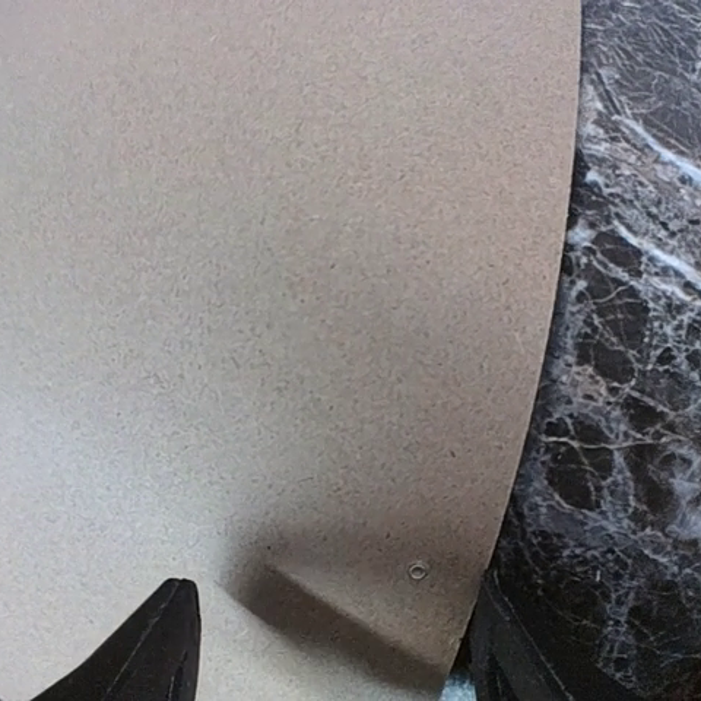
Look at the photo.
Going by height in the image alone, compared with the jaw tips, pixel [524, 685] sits lower.
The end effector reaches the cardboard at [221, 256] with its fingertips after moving 0.03 m left, 0.06 m up and 0.05 m forward.
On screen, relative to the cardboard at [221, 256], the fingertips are lower.
